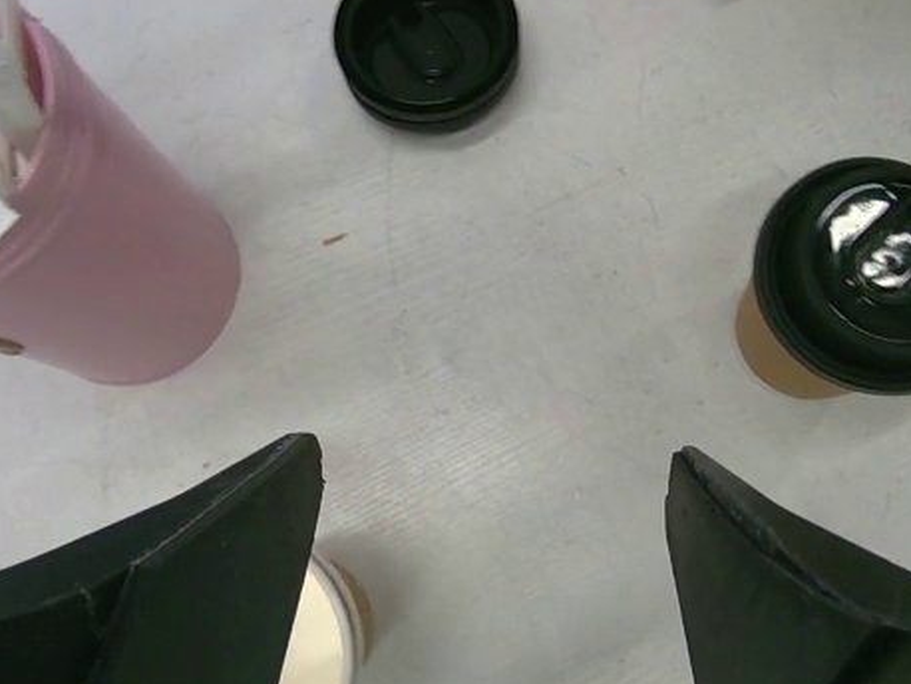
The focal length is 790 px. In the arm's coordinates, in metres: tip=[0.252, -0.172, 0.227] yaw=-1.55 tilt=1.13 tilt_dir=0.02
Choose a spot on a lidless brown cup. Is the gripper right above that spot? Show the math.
Lidless brown cup: pixel (307, 669)
Where the gripper would land: (510, 521)
Gap right in the picture: about -0.083 m
Gap up in the picture: about -0.063 m
Picture right, in the arm's axes = (cos(yaw), sin(yaw)) = (cos(-1.55), sin(-1.55)) = (0.021, -1.000)
Picture up, in the arm's axes = (-sin(yaw), cos(yaw)) = (1.000, 0.021)
Move = gap right * picture right + gap up * picture up = -0.083 * (0.021, -1.000) + (-0.063) * (1.000, 0.021) = (-0.065, 0.082) m
Target = tip + move = (0.252, -0.172) + (-0.065, 0.082) = (0.187, -0.090) m
Distance to move = sqrt((-0.065)^2 + 0.082^2) = 0.105 m
Lined up (within 0.02 m)? 0.105 >= 0.02, so no
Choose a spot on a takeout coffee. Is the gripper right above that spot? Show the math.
Takeout coffee: pixel (872, 273)
Where the gripper would land: (510, 521)
Gap right in the picture: about 0.125 m
Gap up in the picture: about 0.079 m
Picture right, in the arm's axes = (cos(yaw), sin(yaw)) = (cos(-1.55), sin(-1.55)) = (0.021, -1.000)
Picture up, in the arm's axes = (-sin(yaw), cos(yaw)) = (1.000, 0.021)
Move = gap right * picture right + gap up * picture up = 0.125 * (0.021, -1.000) + 0.079 * (1.000, 0.021) = (0.082, -0.123) m
Target = tip + move = (0.252, -0.172) + (0.082, -0.123) = (0.334, -0.295) m
Distance to move = sqrt(0.082^2 + (-0.123)^2) = 0.148 m
Lined up (within 0.02 m)? 0.148 >= 0.02, so no
